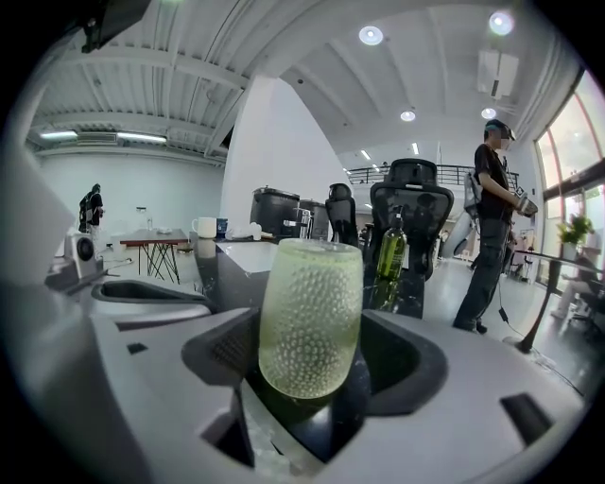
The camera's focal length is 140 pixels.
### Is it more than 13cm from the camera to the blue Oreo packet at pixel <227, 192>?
I can't see the blue Oreo packet here.

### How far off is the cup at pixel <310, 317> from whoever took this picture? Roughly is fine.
7cm

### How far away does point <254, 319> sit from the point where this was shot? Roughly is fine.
6cm

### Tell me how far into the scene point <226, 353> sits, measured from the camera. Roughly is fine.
4cm

